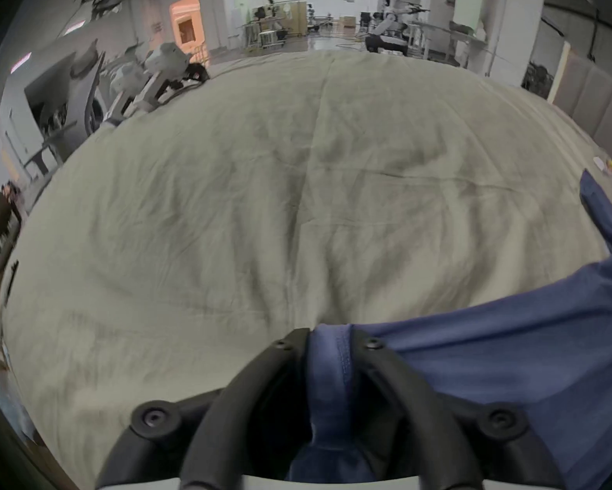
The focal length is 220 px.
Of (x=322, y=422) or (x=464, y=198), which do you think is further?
(x=464, y=198)

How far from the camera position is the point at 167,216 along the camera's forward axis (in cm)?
16.9

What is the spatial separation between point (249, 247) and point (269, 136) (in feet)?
0.47

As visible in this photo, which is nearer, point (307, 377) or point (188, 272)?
point (307, 377)

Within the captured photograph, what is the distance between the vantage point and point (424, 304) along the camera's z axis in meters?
0.11

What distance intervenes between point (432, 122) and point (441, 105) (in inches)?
3.67

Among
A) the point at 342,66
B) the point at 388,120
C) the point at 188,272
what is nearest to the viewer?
the point at 188,272

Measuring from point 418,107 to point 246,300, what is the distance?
0.33 metres

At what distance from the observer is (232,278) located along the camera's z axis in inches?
5.12

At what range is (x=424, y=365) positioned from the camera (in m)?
0.09

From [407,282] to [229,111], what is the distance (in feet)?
1.09

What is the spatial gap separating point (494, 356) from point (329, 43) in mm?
5400

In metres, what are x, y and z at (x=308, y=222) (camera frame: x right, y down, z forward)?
(0.002, -0.015, 0.148)

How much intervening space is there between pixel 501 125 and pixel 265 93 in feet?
1.34

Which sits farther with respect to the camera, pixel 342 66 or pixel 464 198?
pixel 342 66

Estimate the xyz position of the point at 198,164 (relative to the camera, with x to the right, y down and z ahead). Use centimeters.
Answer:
(-11.6, -8.2, 20.7)

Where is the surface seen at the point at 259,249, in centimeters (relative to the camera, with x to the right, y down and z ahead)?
(-3.0, 0.3, 14.0)

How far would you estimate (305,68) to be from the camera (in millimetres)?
407

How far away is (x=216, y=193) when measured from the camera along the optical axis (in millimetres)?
175

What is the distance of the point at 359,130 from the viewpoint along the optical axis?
0.701 feet

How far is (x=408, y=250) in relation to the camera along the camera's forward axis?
128 mm

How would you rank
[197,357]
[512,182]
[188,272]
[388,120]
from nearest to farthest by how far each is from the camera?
[197,357] < [188,272] < [512,182] < [388,120]

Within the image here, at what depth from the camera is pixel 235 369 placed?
0.10 meters
